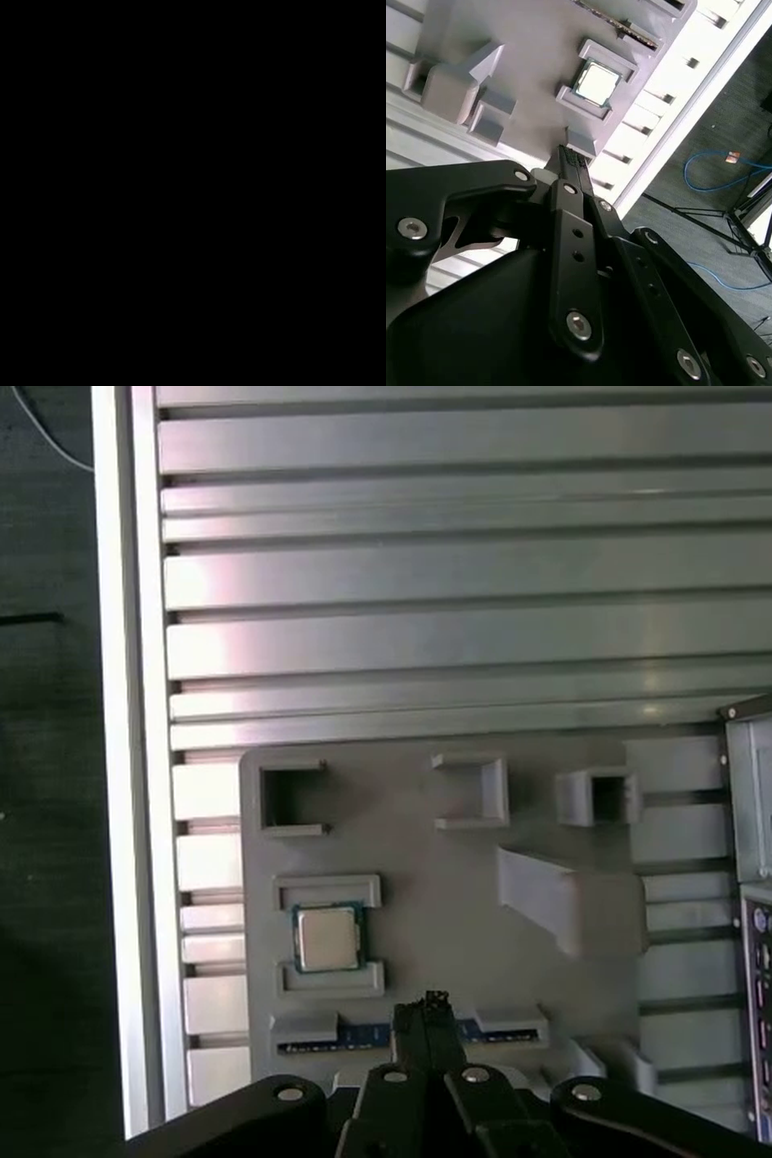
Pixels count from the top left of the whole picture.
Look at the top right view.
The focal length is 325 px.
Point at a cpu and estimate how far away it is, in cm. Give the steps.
Location: (598, 84)
Opposite edges: (579, 74), (612, 91)
Size in pixels = sqrt((612 - 579)^2 + (91 - 74)^2) = 37 px
Real size ≈ 3.6 cm
Depth = focal length * real size / size in pixels = 325 * 3.6 / 37 = 31.6 cm
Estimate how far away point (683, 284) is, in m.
0.101
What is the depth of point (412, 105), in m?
0.353
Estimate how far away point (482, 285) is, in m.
0.071
